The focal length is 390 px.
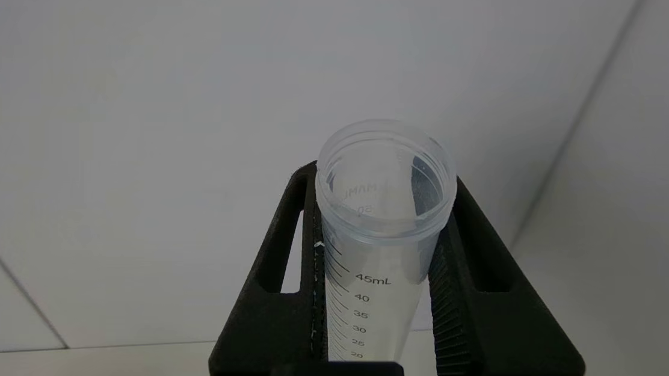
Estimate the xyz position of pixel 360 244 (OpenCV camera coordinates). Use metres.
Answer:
(0.008, 0.018, 0.128)

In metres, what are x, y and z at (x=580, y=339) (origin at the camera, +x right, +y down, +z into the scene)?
(0.170, 0.104, 0.266)

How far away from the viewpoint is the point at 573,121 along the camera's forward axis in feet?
0.84

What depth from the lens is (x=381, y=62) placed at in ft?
0.71

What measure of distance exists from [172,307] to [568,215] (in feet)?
1.07

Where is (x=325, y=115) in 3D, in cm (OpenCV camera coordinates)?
(-0.5, -4.3, 23.4)

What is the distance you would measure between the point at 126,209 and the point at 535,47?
0.904 feet

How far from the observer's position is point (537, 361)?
9.0cm

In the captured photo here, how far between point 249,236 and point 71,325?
0.20 meters

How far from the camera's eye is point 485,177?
0.28 m

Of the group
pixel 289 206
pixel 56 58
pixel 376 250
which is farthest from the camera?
pixel 56 58

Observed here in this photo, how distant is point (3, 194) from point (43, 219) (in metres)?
0.03

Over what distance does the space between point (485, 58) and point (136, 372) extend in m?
0.39

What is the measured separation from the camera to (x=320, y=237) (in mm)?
139

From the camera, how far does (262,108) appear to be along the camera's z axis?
227 mm

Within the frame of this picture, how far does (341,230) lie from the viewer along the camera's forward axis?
5.07 inches

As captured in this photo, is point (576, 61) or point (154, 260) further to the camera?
point (154, 260)

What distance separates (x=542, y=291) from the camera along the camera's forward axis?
306mm

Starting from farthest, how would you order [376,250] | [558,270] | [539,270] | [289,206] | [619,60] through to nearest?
[539,270], [558,270], [619,60], [289,206], [376,250]

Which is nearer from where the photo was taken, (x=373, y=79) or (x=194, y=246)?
(x=373, y=79)

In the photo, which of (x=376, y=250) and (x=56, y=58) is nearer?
(x=376, y=250)

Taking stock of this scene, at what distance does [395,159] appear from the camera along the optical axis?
0.507 ft

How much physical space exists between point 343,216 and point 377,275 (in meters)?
0.03
